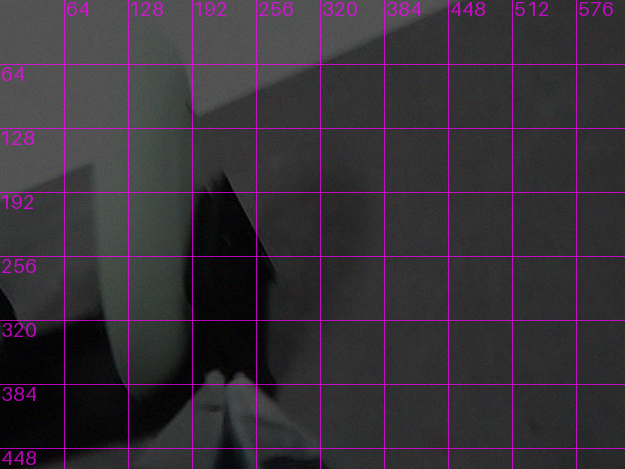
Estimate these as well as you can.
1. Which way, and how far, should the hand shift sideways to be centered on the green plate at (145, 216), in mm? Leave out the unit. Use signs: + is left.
+35
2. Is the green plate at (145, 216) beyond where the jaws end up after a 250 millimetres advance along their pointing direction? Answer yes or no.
no
